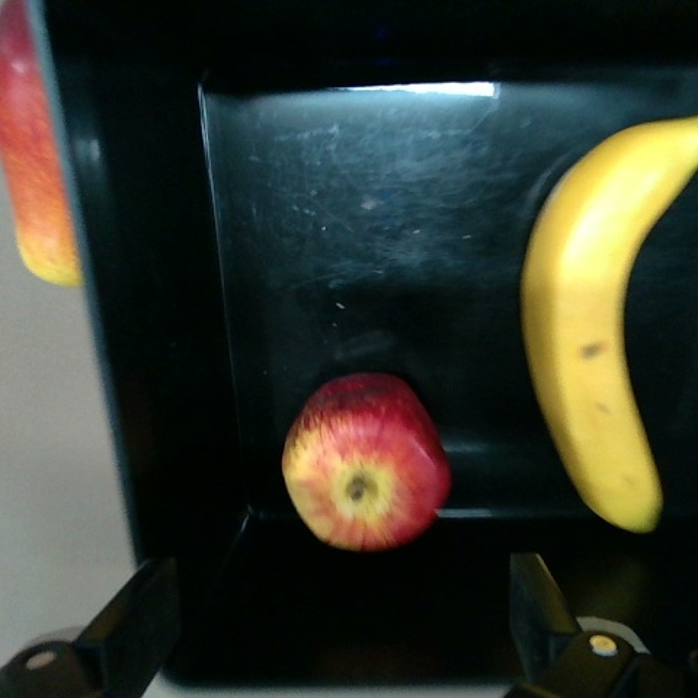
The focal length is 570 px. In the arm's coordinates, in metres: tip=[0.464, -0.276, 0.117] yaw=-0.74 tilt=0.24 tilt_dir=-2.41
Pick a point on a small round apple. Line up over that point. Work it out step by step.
Small round apple: pixel (364, 464)
Going straight down, the gripper lands at: (359, 468)
Error right in the picture ≈ 0.001 m
Error up in the picture ≈ 0.001 m
Picture right, in the arm's axes = (cos(yaw), sin(yaw)) = (cos(-0.74), sin(-0.74)) = (0.738, -0.674)
Picture up, in the arm's axes = (-sin(yaw), cos(yaw)) = (0.674, 0.738)
Move = error right × picture right + error up × picture up = 0.001 × (0.738, -0.674) + 0.001 × (0.674, 0.738) = (0.001, 0.000) m
Target = tip + move = (0.464, -0.276) + (0.001, 0.000) = (0.465, -0.276) m
Length of the move = √(0.001² + 0.000²) = 0.001 m
Lined up before the move (within 0.02 m)? 0.001 < 0.02, so yes
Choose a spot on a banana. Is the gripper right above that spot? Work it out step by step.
Banana: pixel (596, 218)
Going straight down, the gripper lands at: (359, 468)
Error right in the picture ≈ 0.094 m
Error up in the picture ≈ 0.090 m
Picture right, in the arm's axes = (cos(yaw), sin(yaw)) = (cos(-0.74), sin(-0.74)) = (0.738, -0.674)
Picture up, in the arm's axes = (-sin(yaw), cos(yaw)) = (0.674, 0.738)
Move = error right × picture right + error up × picture up = 0.094 × (0.738, -0.674) + 0.090 × (0.674, 0.738) = (0.130, 0.003) m
Target = tip + move = (0.464, -0.276) + (0.130, 0.003) = (0.594, -0.273) m
Length of the move = √(0.130² + 0.003²) = 0.130 m
Lined up (within 0.02 m)? 0.130 ≥ 0.02, so no
